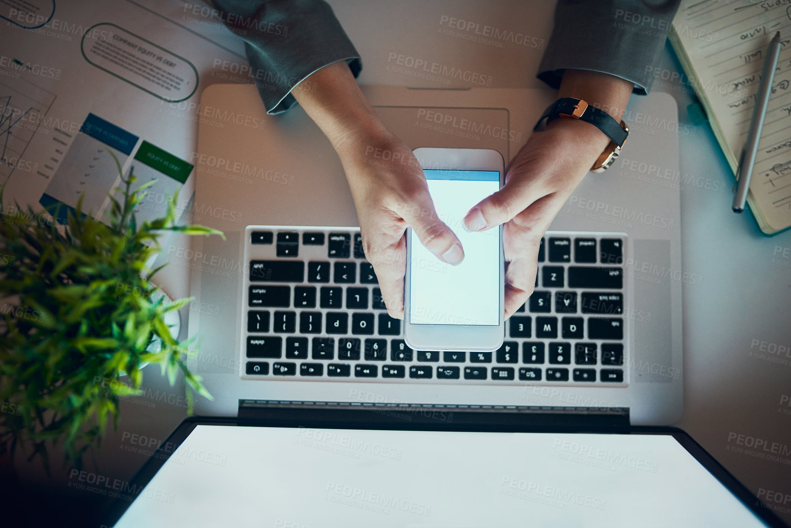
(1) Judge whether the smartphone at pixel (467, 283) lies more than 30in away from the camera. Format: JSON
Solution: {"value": false}
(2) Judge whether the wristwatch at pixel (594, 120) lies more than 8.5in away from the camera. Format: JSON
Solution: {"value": true}
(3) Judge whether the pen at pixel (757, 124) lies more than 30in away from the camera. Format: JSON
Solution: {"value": false}
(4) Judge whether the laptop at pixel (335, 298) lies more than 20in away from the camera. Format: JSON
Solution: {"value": false}
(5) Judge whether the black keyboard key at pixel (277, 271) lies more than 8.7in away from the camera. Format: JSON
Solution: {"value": true}
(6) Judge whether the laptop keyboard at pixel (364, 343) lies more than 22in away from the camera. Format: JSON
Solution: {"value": false}
